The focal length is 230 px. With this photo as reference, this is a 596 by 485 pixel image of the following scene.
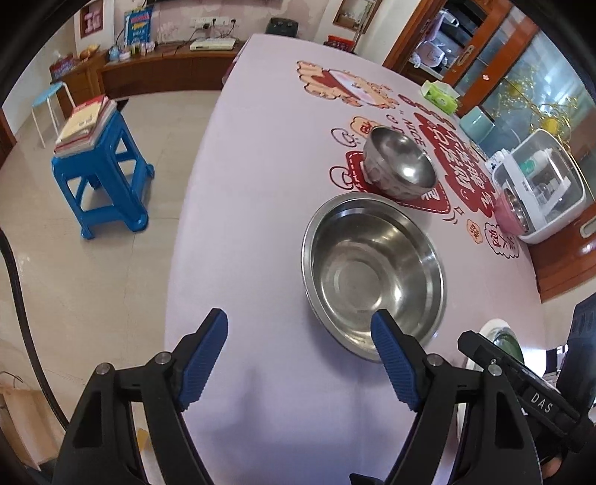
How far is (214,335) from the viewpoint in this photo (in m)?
0.10

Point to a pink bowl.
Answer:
(512, 216)

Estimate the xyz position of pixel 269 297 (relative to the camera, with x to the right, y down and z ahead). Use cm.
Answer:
(-2.4, 3.9, 19.9)

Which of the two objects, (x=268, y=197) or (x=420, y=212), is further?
(x=420, y=212)

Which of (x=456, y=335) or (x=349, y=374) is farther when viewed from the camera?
(x=456, y=335)

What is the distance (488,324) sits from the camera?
0.791 ft

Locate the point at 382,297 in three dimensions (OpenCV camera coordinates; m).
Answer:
(0.091, 0.047, 0.229)

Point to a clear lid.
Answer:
(539, 183)

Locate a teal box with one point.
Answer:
(476, 124)

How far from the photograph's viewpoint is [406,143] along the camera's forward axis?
280 mm

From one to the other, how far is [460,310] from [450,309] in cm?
2.6

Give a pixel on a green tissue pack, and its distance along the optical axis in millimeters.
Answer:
(441, 95), 567 millimeters

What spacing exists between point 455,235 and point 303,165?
0.871 ft

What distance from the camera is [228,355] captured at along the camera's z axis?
0.17 meters

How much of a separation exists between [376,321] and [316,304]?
2.11 inches

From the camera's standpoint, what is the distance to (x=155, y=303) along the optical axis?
81.3cm

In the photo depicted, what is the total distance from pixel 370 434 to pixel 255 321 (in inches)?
6.46

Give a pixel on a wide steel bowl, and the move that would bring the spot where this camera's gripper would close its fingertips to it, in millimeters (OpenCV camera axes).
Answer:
[372, 276], offset (81, -11, 104)

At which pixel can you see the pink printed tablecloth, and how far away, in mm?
[260, 208], 232 mm

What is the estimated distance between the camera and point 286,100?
32.9 centimetres

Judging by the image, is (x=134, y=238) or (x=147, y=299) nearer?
(x=147, y=299)

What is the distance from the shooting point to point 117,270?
0.80 meters

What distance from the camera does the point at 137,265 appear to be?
2.766 feet
